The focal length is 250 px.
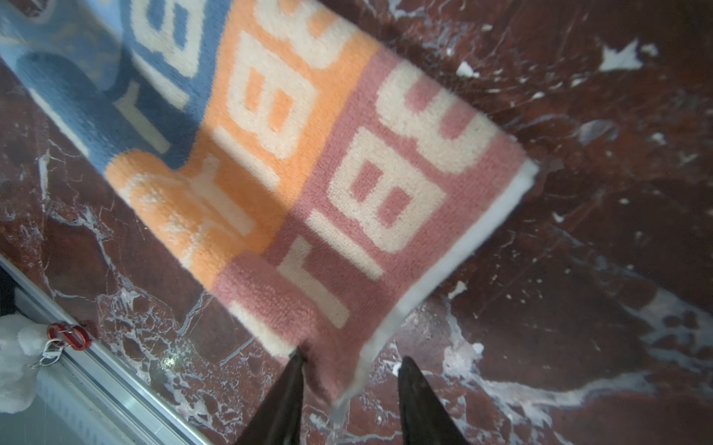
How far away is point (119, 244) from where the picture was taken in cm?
19.3

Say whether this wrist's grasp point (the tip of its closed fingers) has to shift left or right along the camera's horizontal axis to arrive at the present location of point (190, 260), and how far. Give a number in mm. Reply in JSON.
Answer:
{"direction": "left", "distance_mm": 61}

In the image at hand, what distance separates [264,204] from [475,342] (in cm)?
12.1

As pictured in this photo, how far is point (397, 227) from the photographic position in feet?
0.33

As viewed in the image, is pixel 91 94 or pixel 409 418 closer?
pixel 409 418

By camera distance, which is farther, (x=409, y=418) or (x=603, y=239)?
(x=603, y=239)

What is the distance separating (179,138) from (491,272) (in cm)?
16.6

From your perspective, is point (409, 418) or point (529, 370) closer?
point (409, 418)

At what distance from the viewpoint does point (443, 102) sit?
3.44 inches

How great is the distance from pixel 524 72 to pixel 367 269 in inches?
3.78

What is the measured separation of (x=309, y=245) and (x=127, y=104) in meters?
0.12

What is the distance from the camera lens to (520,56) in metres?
0.10

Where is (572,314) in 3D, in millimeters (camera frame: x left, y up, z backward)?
(-96, -36, -107)

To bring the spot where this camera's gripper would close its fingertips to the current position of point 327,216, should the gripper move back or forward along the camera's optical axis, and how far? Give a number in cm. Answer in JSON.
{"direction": "forward", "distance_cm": 1.9}

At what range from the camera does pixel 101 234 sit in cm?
19.7

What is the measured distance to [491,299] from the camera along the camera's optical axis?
0.381 feet

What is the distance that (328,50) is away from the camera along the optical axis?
0.314 feet

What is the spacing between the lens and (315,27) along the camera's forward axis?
96mm

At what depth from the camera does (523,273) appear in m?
0.11

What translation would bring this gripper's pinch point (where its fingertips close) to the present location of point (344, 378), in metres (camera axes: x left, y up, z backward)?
(0.000, -0.007, -0.005)

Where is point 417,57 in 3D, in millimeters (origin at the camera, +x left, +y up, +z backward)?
(-30, 67, -107)

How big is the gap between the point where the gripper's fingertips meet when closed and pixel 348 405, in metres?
0.08

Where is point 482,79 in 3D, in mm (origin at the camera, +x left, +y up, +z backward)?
(-55, 55, -102)

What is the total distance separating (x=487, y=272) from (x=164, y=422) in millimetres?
285

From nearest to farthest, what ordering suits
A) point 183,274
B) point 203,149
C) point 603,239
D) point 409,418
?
1. point 409,418
2. point 603,239
3. point 203,149
4. point 183,274

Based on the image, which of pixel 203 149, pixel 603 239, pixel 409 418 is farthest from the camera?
pixel 203 149

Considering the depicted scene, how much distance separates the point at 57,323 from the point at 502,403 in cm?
36.6
